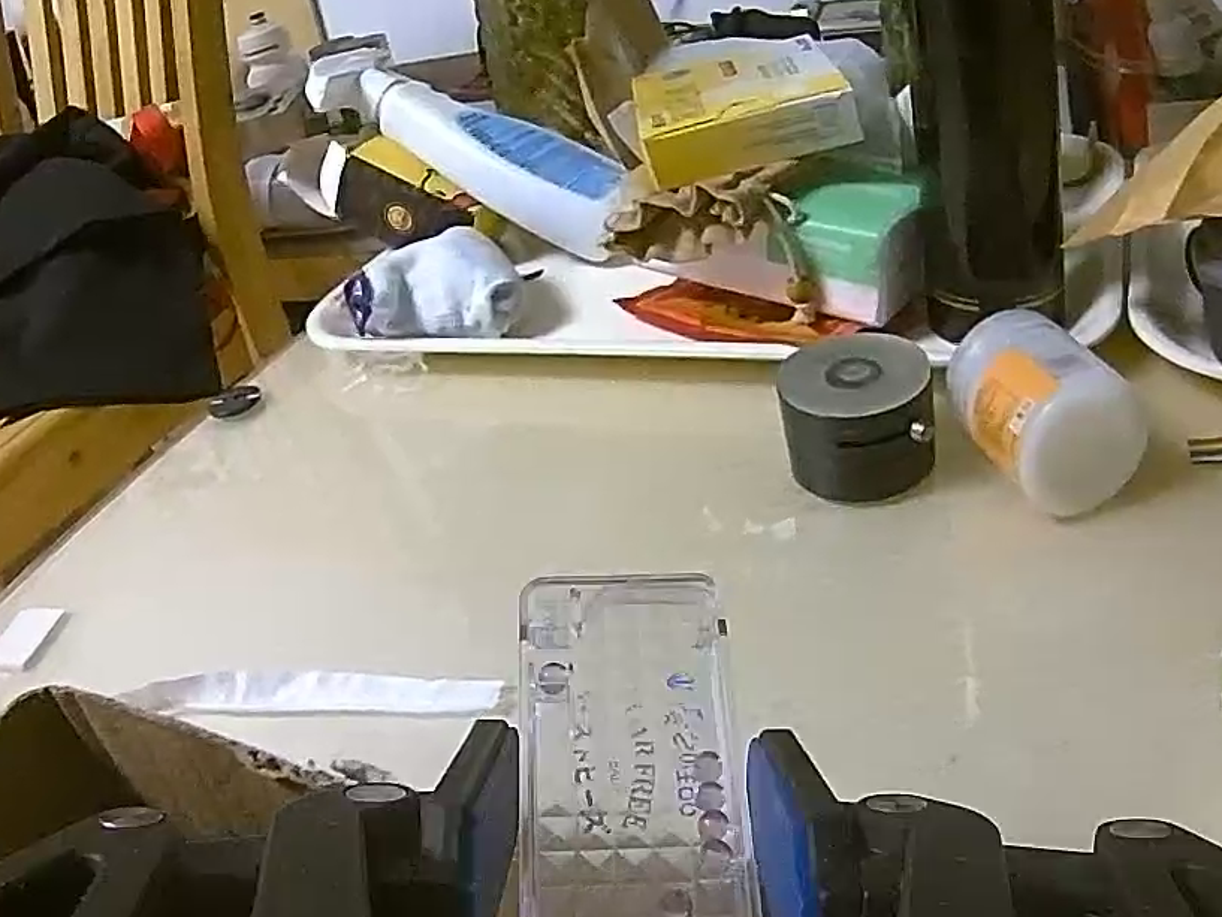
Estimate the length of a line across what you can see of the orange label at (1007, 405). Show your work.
Real size ≈ 3.7 cm
Edge pixels: (985, 453), (1031, 357)
Apparent size = √((1031 − 985)² + (453 − 357)²) = 106 px
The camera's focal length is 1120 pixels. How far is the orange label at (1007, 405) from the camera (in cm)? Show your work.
Depth = focal length × real size / apparent size = 1120 × 3.7 / 106 = 39.1 cm
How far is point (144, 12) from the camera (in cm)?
84.8
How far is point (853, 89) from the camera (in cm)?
49.5
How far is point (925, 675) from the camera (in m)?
0.331
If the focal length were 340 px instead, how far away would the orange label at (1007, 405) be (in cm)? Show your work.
Depth = focal length × real size / apparent size = 340 × 3.7 / 106 = 11.9 cm
